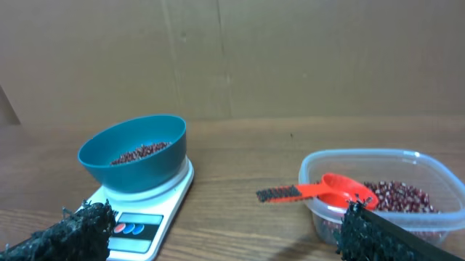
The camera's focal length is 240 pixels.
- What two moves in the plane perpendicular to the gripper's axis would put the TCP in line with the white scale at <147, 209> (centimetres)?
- To center the white scale at <147, 209> on the tool axis, the gripper moves 12.0 cm to the left and 17.4 cm down.
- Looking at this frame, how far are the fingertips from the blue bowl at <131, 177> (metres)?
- 0.261 m in a straight line.
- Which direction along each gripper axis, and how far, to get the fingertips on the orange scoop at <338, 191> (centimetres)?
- The TCP reaches the orange scoop at <338, 191> after a tool-frame translation of 12.9 cm to the right, 11.4 cm down and 15.5 cm forward.
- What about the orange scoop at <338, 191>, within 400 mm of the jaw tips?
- yes
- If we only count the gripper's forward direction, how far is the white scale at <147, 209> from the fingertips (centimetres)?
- Approx. 18.7 cm.
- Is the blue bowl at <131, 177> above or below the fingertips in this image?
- The blue bowl at <131, 177> appears above the fingertips in the image.
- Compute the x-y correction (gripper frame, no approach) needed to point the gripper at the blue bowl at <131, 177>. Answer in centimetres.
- The sideways and vertical offset from the gripper's axis to the blue bowl at <131, 177> is 13.4 cm to the left and 11.9 cm down.
